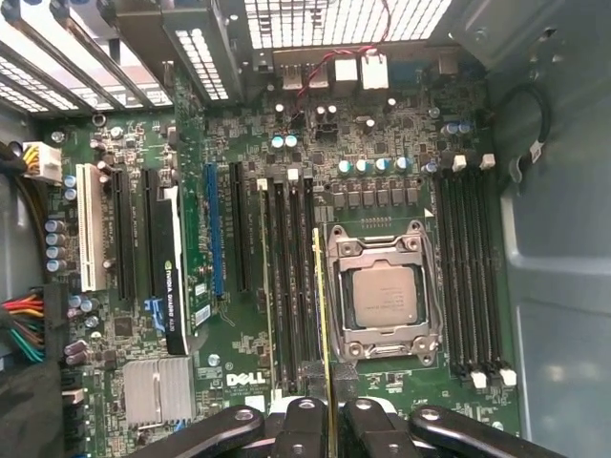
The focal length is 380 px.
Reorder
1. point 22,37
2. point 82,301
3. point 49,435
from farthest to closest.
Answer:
point 82,301 > point 49,435 > point 22,37

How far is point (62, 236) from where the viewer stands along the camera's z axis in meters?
0.26

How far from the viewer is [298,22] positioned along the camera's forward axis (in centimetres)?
21.0

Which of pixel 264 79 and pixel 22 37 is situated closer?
pixel 22 37

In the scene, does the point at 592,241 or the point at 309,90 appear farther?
the point at 309,90

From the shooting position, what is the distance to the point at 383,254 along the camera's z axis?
263 mm

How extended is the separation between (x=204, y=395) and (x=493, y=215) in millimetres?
242

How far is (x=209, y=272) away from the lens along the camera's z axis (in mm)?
240

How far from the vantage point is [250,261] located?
266 mm

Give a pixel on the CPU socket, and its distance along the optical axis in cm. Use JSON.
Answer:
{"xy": [387, 297], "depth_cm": 26.0}

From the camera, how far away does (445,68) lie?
252 millimetres

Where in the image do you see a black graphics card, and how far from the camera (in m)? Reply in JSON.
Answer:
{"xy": [170, 272], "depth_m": 0.196}

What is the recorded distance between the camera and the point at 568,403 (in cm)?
22.1

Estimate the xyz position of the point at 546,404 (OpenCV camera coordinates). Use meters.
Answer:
(0.157, 0.110, 0.241)

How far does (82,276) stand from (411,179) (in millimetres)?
235

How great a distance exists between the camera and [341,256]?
0.26 metres

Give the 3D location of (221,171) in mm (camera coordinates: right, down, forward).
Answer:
(-59, -45, 270)

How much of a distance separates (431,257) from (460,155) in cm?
7.6

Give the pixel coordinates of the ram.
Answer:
(322, 305)

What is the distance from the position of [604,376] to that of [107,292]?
302 mm
